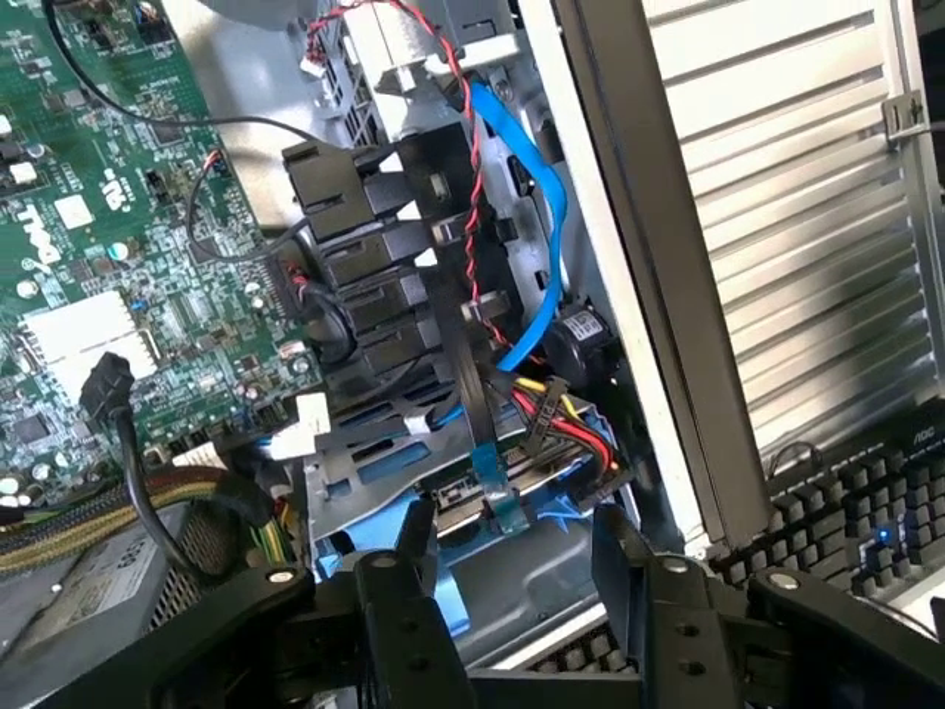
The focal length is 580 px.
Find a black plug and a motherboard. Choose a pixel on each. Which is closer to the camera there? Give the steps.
Black plug: at (107, 390), depth ≈ 23.7 cm
Motherboard: at (104, 272), depth ≈ 27.8 cm
Comparison: 23.7 < 27.8
Closer: black plug
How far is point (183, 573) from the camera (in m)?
0.233
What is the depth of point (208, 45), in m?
0.291
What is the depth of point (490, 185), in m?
0.252
